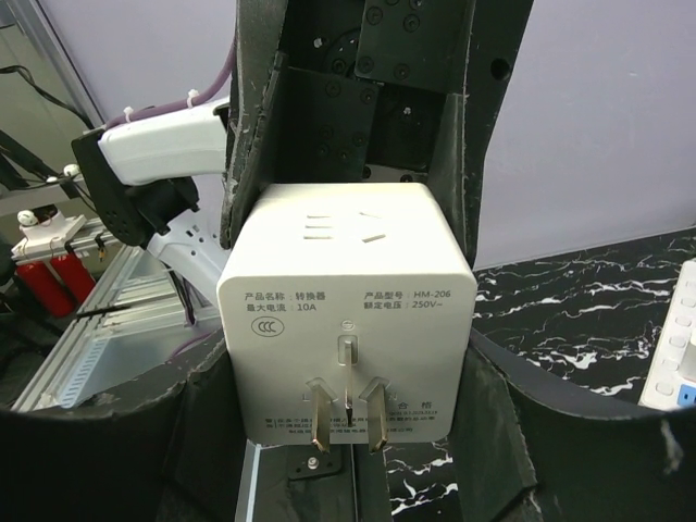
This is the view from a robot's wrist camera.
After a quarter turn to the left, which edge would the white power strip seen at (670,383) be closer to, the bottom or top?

top

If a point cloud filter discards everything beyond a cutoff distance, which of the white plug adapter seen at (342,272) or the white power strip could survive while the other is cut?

the white plug adapter

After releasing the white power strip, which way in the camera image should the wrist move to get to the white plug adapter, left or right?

left

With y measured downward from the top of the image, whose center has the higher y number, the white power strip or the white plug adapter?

the white power strip

